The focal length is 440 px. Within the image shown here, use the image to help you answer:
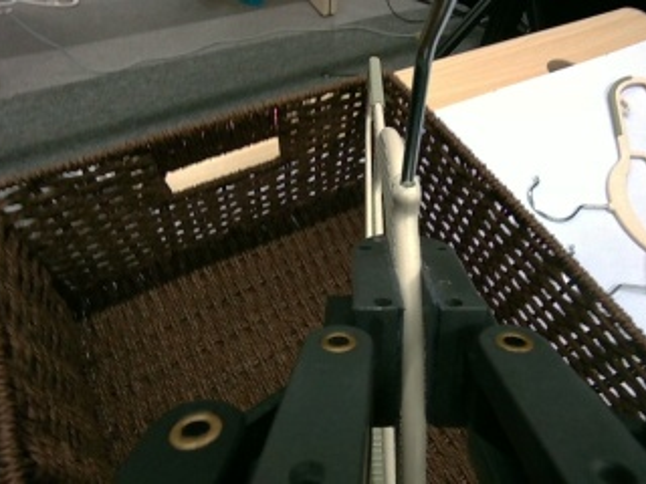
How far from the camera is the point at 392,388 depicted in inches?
3.13

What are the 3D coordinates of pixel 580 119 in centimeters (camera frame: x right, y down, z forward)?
(29.0, -13.8, 46.7)

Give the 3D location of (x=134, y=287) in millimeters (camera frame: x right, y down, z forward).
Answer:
(-135, 33, 330)

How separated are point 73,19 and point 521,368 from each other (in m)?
2.063

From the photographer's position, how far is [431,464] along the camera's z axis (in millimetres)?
271

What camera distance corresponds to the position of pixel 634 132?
0.460 meters

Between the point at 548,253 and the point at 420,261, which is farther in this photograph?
the point at 548,253

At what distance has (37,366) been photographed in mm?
216

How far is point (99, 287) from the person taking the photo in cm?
32.7

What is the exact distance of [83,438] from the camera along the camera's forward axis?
0.770 ft

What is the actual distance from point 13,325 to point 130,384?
100 millimetres

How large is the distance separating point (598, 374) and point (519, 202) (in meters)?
0.104

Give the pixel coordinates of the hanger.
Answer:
(400, 202)

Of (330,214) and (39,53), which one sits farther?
(39,53)

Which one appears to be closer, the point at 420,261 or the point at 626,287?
the point at 420,261

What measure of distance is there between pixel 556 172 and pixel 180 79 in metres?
1.407

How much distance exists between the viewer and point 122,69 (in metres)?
1.549

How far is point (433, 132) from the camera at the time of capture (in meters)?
0.281
